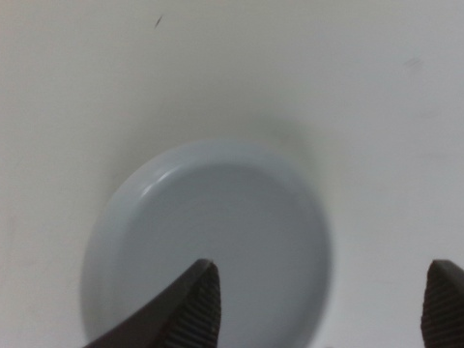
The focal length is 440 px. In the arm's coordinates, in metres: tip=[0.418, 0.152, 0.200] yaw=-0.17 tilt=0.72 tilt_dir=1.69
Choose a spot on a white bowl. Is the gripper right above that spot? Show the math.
White bowl: at (216, 203)
Where the gripper would land: (375, 315)
Gap right in the picture ≈ -0.112 m
Gap up in the picture ≈ 0.080 m
Picture right, in the arm's axes = (cos(yaw), sin(yaw)) = (cos(-0.17), sin(-0.17)) = (0.986, -0.169)
Picture up, in the arm's axes = (-sin(yaw), cos(yaw)) = (0.169, 0.986)
Move = gap right × picture right + gap up × picture up = -0.112 × (0.986, -0.169) + 0.080 × (0.169, 0.986) = (-0.097, 0.098) m
New position = tip + move = (0.418, 0.152) + (-0.097, 0.098) = (0.321, 0.250) m
Length of the move = √((-0.097)² + 0.098²) = 0.138 m
Lined up (within 0.02 m)? 0.138 ≥ 0.02, so no
